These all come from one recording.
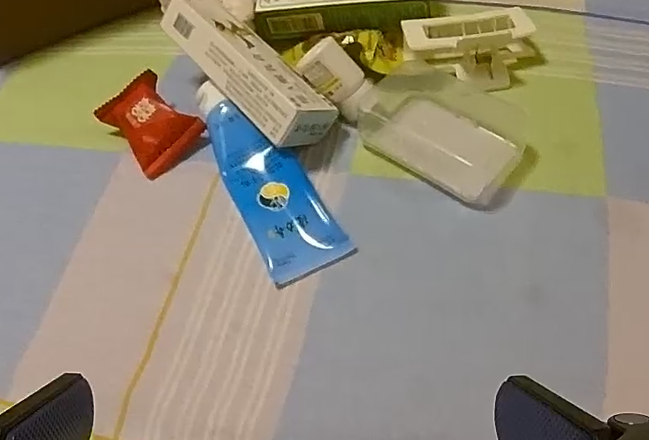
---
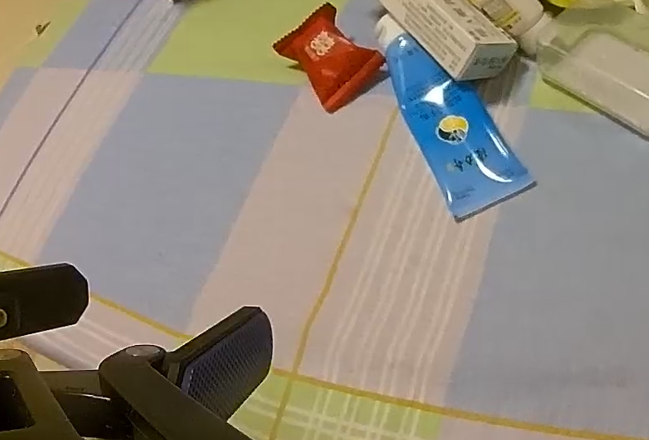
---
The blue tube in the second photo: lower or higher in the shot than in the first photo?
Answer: Higher.
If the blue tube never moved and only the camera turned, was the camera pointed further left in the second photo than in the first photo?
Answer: Yes.
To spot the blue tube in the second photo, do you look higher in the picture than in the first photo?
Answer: Yes.
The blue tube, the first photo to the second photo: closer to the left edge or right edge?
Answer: Right edge.
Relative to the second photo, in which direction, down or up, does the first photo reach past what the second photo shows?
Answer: Up.
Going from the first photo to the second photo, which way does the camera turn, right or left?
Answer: Left.
